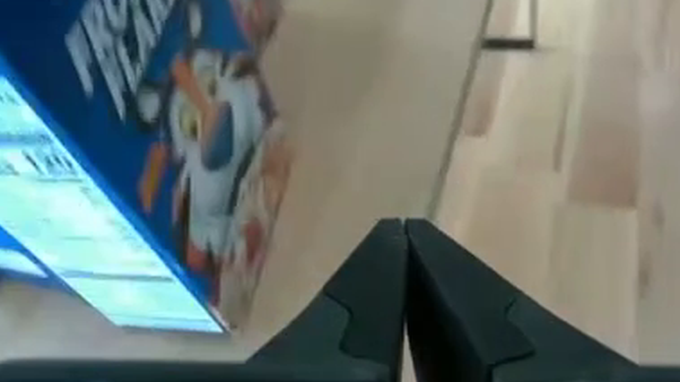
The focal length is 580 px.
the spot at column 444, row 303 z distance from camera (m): 0.075
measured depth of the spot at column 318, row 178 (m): 0.201
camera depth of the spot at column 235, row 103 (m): 0.167
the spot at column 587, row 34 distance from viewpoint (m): 0.418
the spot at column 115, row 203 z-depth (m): 0.124
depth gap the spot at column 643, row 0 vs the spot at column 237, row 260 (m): 0.255
